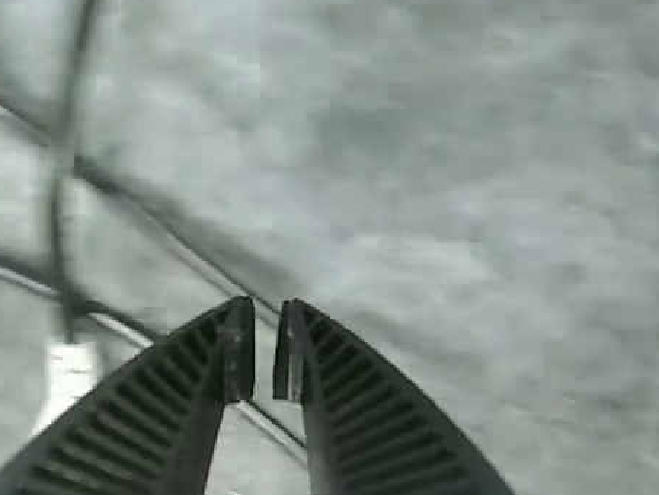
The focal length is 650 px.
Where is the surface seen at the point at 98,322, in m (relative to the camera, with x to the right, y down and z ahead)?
(-0.057, 0.018, 0.159)

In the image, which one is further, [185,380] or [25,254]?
[25,254]

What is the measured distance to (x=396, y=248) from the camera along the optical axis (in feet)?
0.505

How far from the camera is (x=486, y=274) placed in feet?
0.513

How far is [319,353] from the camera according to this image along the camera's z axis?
0.386 feet

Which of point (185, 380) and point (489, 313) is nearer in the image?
point (185, 380)

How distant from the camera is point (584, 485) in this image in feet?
0.579

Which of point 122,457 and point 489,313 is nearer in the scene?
point 122,457

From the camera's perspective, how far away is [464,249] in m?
0.154

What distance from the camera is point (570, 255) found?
15.5 centimetres

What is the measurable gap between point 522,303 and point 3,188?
12.4 cm

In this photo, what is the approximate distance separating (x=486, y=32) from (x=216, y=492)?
0.133m

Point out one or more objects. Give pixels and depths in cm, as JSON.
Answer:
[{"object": "plug", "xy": [67, 380], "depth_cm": 16.6}]

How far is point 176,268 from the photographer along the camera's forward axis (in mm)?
156

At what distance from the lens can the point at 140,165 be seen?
5.78 inches

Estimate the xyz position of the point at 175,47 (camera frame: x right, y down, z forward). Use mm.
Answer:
(-33, -43, 138)

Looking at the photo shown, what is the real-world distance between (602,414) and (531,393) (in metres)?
0.019

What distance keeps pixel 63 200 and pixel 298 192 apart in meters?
0.055
